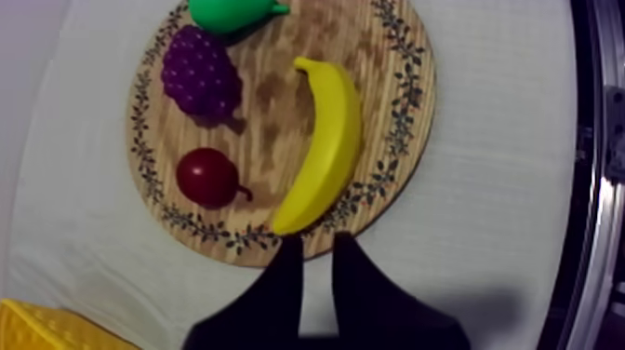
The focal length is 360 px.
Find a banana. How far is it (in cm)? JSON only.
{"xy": [326, 171], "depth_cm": 27.0}
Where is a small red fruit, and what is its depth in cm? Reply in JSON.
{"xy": [206, 173], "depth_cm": 29.7}
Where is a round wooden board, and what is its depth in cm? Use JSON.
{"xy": [363, 34], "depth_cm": 31.6}
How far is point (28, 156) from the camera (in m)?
0.460
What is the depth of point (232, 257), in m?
0.312
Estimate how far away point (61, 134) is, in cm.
43.7
